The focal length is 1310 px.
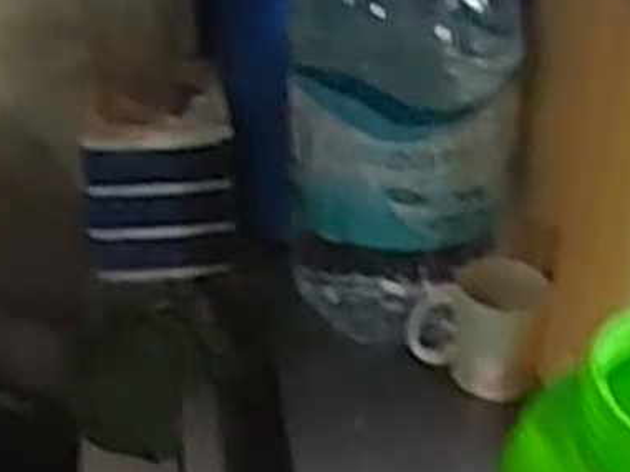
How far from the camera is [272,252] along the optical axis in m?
1.32

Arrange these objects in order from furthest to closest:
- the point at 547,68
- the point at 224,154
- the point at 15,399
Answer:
the point at 15,399
the point at 224,154
the point at 547,68

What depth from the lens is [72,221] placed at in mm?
1405

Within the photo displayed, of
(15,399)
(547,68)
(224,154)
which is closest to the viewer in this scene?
(547,68)

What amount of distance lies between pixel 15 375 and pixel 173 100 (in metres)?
0.40

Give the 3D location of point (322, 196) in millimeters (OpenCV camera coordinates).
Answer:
(7, -34, 1130)

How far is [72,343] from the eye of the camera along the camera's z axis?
145.7cm

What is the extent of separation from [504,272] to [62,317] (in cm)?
53.8

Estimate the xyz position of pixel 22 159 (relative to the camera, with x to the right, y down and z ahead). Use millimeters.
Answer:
(-298, -78, 1384)

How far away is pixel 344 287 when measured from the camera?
1.34m

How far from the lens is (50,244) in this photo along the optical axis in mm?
1432

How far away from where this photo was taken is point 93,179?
1259mm

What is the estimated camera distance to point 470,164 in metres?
1.13

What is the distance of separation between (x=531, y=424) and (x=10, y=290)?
1059 millimetres

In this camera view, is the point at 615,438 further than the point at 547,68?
No

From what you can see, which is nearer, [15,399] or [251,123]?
[251,123]

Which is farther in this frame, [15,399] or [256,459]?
[15,399]

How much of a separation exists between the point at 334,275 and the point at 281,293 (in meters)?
0.07

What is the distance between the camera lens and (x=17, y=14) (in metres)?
1.29

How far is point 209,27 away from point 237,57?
5.2cm

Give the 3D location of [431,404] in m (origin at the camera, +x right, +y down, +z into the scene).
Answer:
(0.109, 0.157, 1.215)

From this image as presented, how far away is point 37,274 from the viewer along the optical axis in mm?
1459

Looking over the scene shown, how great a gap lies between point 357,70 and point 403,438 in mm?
348
